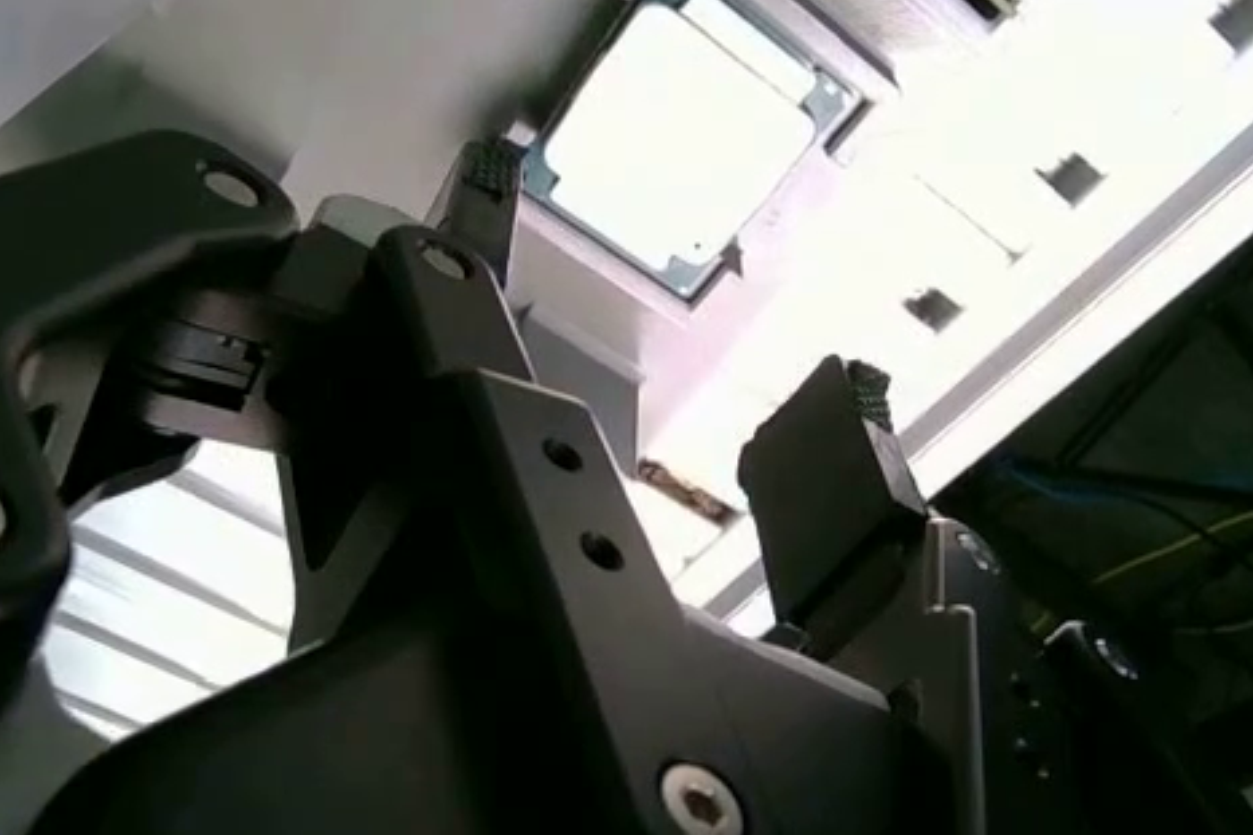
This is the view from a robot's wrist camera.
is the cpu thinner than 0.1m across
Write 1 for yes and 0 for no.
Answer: 1
